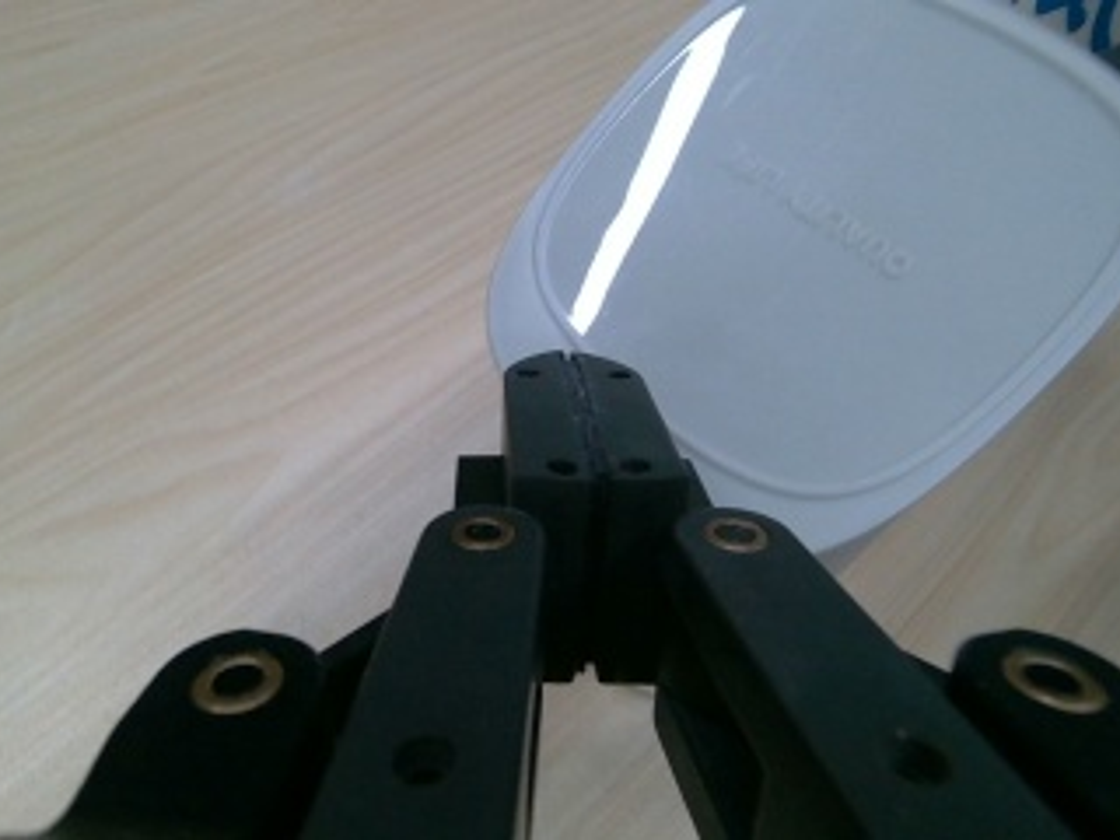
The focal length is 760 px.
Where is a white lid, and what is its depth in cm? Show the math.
Position in the image: (841, 232)
Edges: (619, 93), (1052, 377)
Span in the image = sqrt((1052 - 619)^2 + (377 - 93)^2) = 518 px
True span: about 8.8 cm
Depth = focal length * true span / span in the image = 760 * 8.8 / 518 = 12.9 cm
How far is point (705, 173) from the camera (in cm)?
13.3
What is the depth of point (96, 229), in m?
0.278
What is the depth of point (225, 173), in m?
0.301
